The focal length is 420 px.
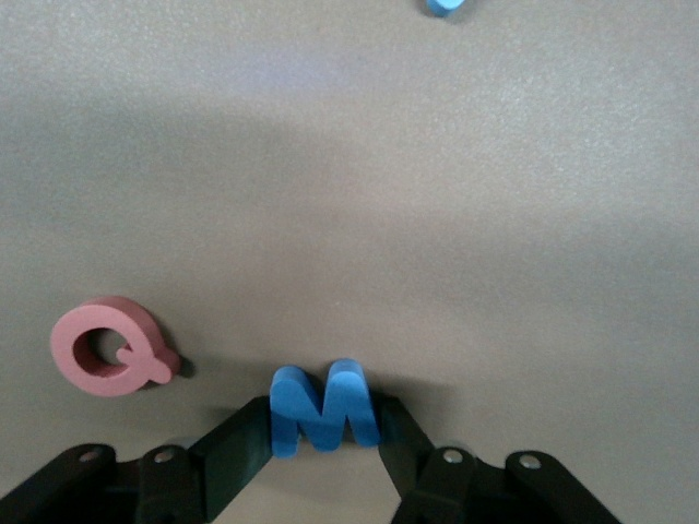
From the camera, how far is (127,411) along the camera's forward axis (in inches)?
5.86

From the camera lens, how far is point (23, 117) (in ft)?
0.396

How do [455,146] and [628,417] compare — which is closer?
[455,146]

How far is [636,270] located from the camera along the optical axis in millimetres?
137

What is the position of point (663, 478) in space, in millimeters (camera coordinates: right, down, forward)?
(119, 81, 161)

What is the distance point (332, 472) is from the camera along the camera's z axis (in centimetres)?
15.8

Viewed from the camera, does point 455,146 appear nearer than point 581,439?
Yes

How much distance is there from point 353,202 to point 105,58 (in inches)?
3.15

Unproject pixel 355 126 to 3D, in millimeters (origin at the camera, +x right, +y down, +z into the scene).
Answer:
(1, -41, 123)

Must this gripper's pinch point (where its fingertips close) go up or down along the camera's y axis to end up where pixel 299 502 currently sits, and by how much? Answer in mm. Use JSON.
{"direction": "down", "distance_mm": 29}

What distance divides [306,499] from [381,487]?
0.029m

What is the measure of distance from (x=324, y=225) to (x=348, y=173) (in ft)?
0.058

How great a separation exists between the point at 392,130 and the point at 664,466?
16.2 cm

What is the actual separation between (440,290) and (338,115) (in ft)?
0.208

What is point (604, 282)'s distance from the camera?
0.454 feet

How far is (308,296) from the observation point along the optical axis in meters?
0.138

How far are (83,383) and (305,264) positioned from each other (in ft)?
0.269

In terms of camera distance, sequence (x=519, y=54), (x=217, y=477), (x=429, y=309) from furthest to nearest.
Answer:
(x=429, y=309), (x=519, y=54), (x=217, y=477)

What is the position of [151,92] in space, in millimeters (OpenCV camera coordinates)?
(-57, -50, 119)

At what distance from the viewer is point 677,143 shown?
126 millimetres

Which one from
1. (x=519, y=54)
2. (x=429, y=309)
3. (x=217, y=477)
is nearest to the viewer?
(x=217, y=477)

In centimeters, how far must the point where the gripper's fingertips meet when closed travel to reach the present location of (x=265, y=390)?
3.2

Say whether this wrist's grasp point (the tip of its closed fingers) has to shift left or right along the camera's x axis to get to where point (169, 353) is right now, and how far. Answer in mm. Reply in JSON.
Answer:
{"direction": "left", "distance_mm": 51}

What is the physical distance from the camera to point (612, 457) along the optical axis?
158mm

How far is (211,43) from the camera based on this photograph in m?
0.116

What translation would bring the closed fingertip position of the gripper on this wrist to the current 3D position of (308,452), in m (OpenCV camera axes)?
(-0.006, 0.006, -0.009)
